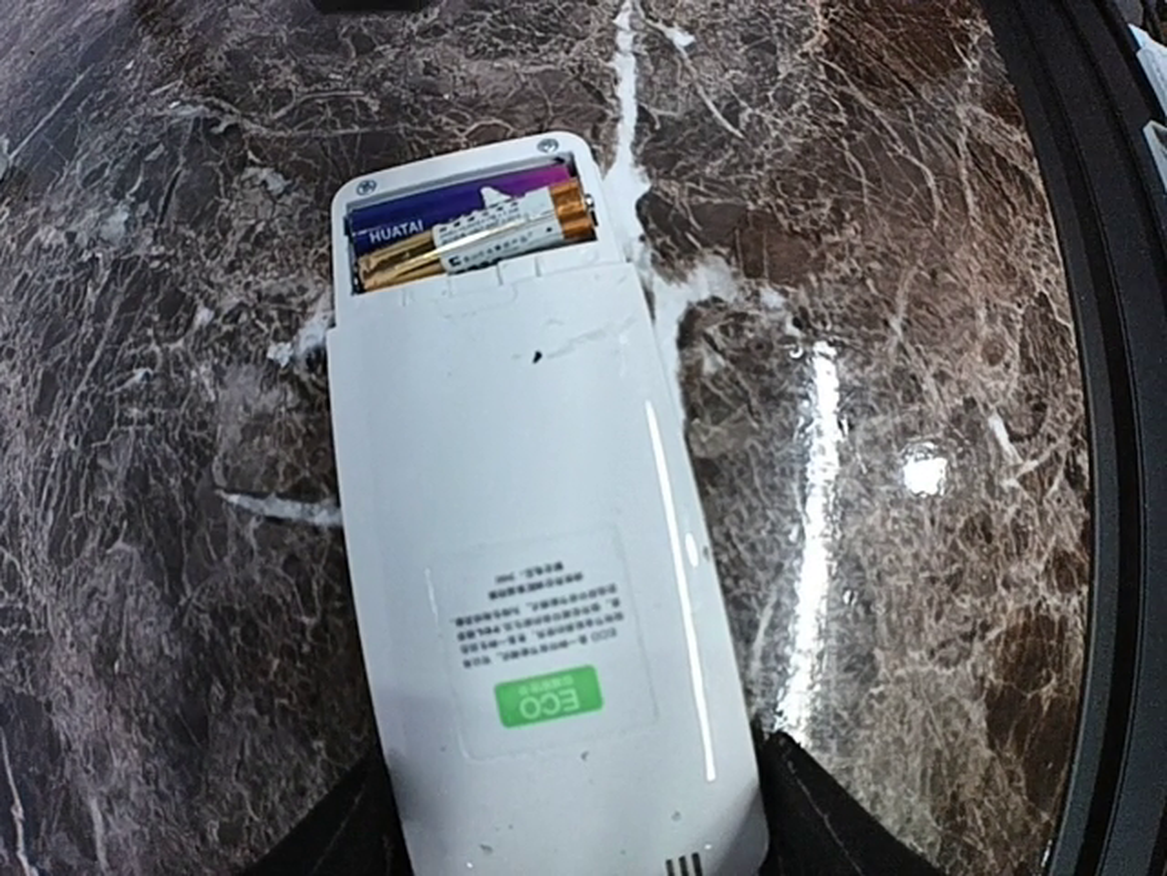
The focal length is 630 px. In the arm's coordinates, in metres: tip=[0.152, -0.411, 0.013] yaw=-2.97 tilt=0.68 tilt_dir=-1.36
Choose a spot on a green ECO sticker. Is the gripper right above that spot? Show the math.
Green ECO sticker: at (560, 694)
Going straight down, the gripper lands at: (583, 772)
Offset right in the picture ≈ -0.003 m
Offset up in the picture ≈ 0.016 m
Picture right, in the arm's axes = (cos(yaw), sin(yaw)) = (cos(-2.97), sin(-2.97)) = (-0.985, -0.171)
Picture up, in the arm's axes = (-sin(yaw), cos(yaw)) = (0.171, -0.985)
Move = offset right × picture right + offset up × picture up = -0.003 × (-0.985, -0.171) + 0.016 × (0.171, -0.985) = (0.006, -0.015) m
Goal = tip + move = (0.152, -0.411) + (0.006, -0.015) = (0.158, -0.426) m
Length of the move = √(0.006² + (-0.015)²) = 0.016 m
Lined up (within 0.02 m)? 0.016 < 0.02, so yes
